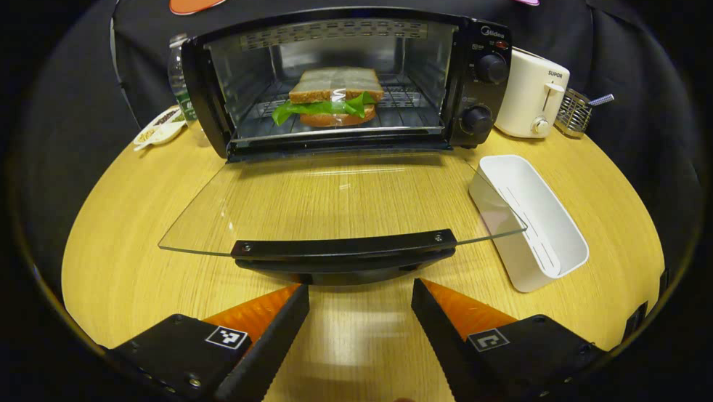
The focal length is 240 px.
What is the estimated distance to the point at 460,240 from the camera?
0.624ft

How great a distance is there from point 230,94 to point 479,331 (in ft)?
1.033

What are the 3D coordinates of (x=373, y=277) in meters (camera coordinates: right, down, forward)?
(0.010, 0.055, 0.141)

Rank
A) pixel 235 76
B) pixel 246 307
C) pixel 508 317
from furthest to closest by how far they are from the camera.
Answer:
pixel 235 76, pixel 246 307, pixel 508 317

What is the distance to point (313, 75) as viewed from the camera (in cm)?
26.0

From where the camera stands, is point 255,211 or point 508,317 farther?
point 255,211

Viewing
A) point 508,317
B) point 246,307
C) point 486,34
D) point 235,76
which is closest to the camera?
point 508,317

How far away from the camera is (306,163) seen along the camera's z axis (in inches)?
10.52

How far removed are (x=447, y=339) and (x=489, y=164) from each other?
188 millimetres

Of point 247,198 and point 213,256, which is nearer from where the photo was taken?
point 213,256

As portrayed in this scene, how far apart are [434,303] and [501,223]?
0.351ft

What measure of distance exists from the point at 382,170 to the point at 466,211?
104 mm

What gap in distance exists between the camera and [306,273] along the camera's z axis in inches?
5.25

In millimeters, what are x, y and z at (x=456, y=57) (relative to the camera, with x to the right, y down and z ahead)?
(94, -153, 165)

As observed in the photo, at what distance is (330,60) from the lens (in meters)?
0.354

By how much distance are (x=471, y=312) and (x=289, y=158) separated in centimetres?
26.0

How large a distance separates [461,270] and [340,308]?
4.07 inches

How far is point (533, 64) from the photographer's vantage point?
7.12 inches

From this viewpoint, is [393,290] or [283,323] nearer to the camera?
[283,323]

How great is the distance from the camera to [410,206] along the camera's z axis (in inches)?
8.65

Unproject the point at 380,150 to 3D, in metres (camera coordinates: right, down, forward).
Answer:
(0.026, -0.063, 0.249)

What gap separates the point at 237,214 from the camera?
8.70 inches

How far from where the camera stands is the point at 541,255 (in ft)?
0.535
